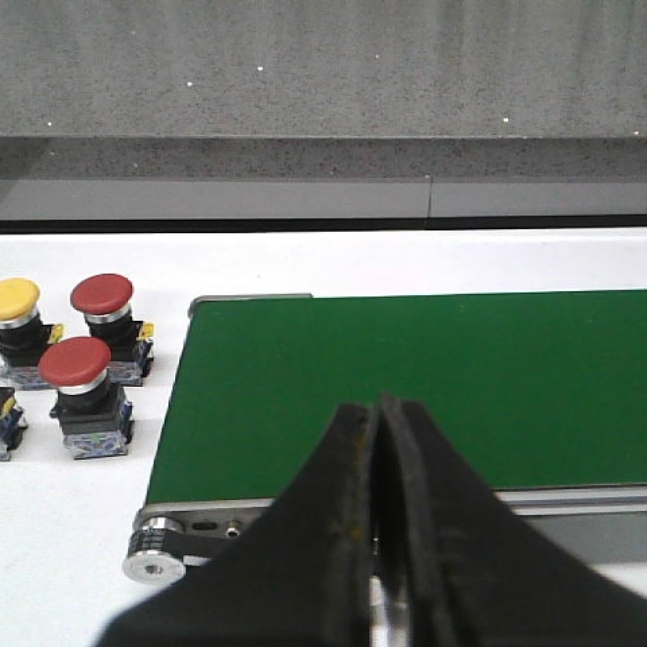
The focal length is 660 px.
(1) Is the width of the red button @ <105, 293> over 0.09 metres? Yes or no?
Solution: No.
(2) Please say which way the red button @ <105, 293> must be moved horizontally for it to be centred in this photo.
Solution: Right.
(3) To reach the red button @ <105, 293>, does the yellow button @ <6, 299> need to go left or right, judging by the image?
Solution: Right.
